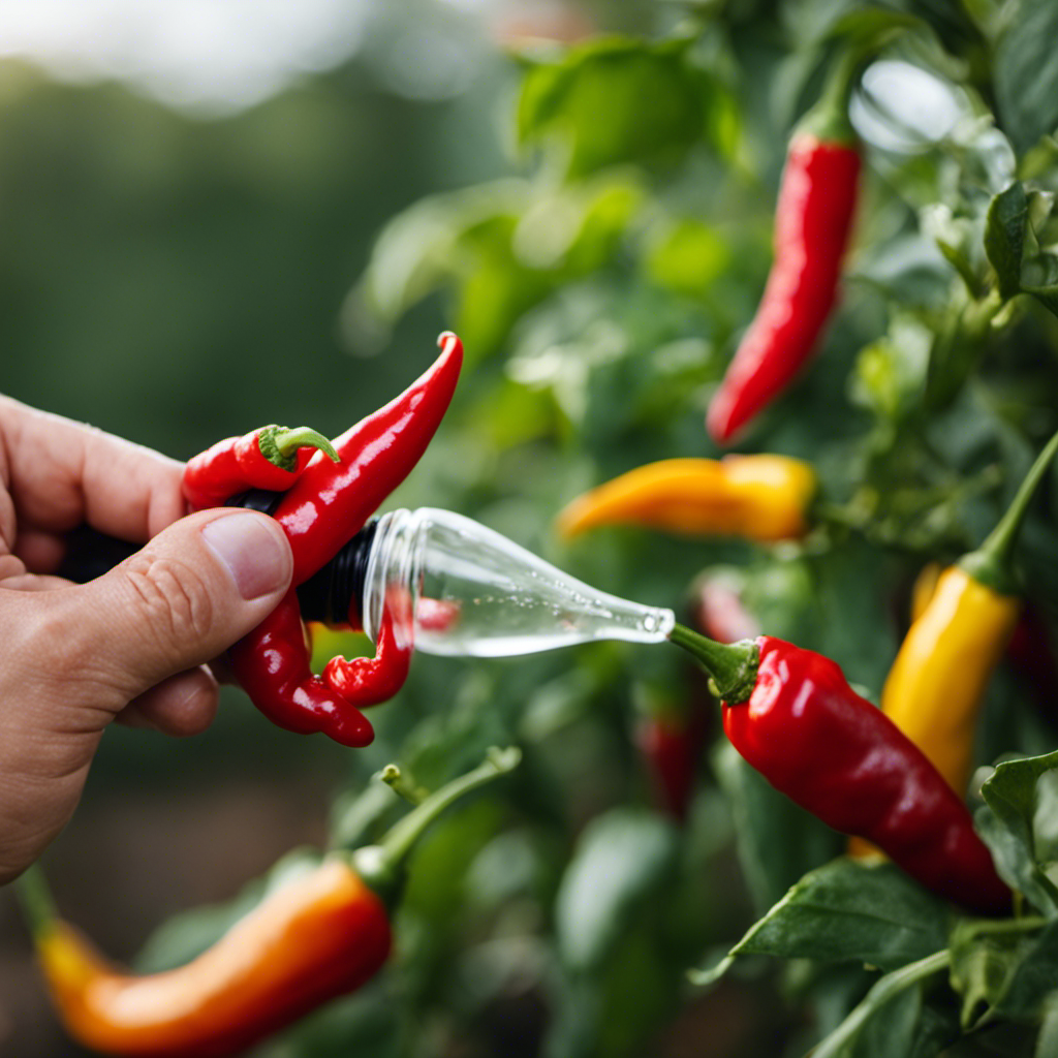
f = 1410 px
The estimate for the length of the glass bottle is 76 millimeters.
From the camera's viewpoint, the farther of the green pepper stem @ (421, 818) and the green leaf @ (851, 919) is the green pepper stem.
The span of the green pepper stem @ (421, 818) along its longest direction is 50 millimeters.
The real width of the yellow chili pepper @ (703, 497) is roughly 20 millimeters.
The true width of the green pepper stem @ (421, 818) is 5 millimeters.
